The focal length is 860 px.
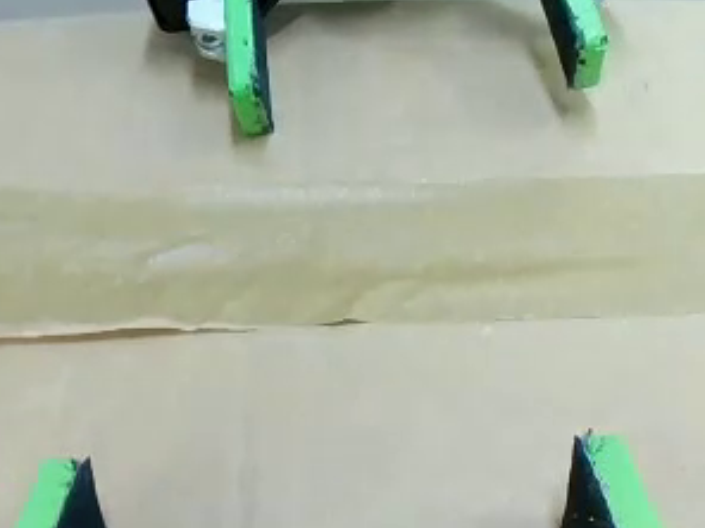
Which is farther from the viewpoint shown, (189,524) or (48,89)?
(48,89)

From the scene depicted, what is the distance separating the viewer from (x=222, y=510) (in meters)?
0.157

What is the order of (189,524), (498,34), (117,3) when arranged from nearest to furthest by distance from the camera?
(189,524)
(498,34)
(117,3)

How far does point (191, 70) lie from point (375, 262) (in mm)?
96

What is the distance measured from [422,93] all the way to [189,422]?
0.122 metres

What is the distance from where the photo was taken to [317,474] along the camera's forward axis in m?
0.162

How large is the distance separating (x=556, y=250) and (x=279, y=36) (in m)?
0.118

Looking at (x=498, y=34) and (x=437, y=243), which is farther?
(x=498, y=34)

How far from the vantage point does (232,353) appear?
0.597ft

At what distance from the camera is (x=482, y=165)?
0.224m

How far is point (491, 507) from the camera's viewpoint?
0.155 meters

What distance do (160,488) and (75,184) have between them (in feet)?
0.312

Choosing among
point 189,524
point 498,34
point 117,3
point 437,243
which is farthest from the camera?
point 117,3

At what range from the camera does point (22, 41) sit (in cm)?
26.7

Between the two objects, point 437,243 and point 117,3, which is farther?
point 117,3

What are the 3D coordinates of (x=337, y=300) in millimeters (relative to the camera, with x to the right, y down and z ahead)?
(-3, 8, 192)

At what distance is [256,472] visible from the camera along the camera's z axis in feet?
0.532

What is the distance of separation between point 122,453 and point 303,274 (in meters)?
0.059

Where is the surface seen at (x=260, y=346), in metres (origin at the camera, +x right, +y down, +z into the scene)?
(-0.019, 0.018, 0.183)

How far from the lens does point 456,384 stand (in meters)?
0.177

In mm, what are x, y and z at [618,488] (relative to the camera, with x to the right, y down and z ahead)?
(39, 33, 120)

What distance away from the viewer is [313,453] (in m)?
0.166

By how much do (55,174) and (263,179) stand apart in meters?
0.056
